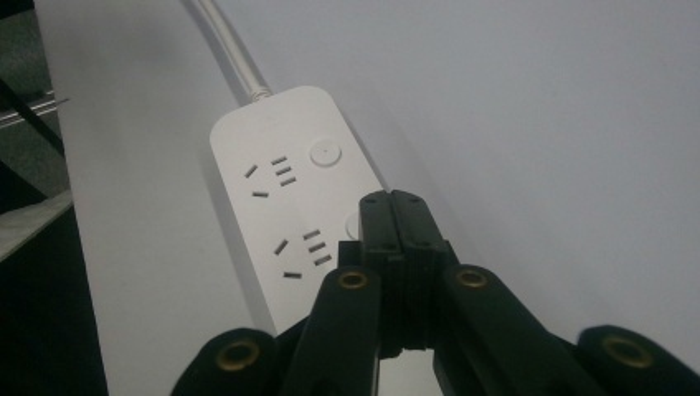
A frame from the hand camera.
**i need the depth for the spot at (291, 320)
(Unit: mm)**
145

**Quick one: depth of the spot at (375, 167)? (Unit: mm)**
209

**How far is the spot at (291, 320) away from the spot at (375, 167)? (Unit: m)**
0.101

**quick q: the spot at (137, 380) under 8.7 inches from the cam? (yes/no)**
yes

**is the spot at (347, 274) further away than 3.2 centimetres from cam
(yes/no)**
yes

